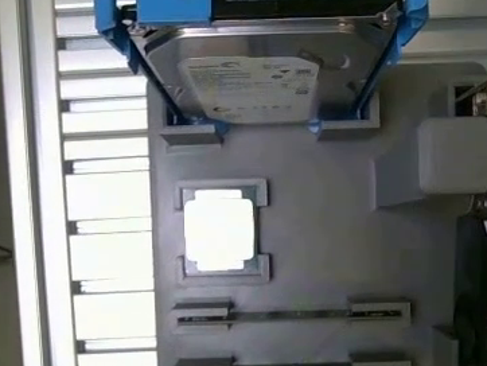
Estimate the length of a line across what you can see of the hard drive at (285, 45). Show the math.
True size ≈ 11.3 cm
Opposite edges: (116, 48), (404, 43)
Apparent size = sqrt((404 - 116)^2 + (48 - 43)^2) = 288 px
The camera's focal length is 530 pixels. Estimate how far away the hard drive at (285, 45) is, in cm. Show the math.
Depth = focal length * true size / apparent size = 530 * 11.3 / 288 = 20.8 cm
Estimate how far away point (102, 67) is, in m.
0.345
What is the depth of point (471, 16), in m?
0.339
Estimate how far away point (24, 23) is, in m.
0.343
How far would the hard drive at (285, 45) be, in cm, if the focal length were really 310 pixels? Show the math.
Depth = focal length * true size / apparent size = 310 * 11.3 / 288 = 12.2 cm
